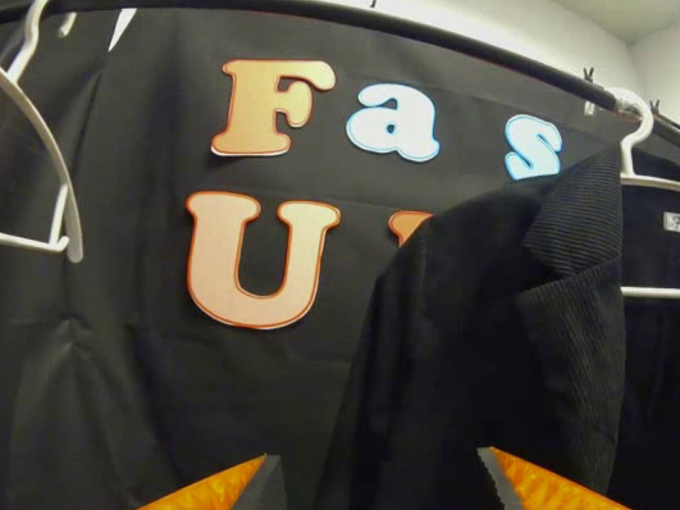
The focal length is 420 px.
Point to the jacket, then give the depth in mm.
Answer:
(510, 408), 256 mm

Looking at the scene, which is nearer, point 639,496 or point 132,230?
point 639,496

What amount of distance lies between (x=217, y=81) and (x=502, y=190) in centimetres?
80.5

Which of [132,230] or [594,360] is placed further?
[132,230]

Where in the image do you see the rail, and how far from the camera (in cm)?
(329, 9), 22.4 cm

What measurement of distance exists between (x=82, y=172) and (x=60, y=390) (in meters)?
0.538

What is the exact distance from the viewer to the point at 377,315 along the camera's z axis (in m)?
0.322

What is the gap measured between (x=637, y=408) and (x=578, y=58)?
1.688 meters

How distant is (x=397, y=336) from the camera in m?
0.308

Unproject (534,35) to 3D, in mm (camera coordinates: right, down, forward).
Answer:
(742, -1010, 1277)

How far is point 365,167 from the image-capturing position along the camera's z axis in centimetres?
89.0

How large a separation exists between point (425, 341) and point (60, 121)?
0.920 m

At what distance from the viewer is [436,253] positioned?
309 mm

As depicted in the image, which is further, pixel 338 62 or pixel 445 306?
pixel 338 62

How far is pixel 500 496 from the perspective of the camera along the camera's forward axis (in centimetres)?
9.4

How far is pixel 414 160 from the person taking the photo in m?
0.909

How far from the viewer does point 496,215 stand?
0.295 meters

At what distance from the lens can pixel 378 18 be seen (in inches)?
9.04

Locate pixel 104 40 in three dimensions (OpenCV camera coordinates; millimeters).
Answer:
(-633, -640, 803)
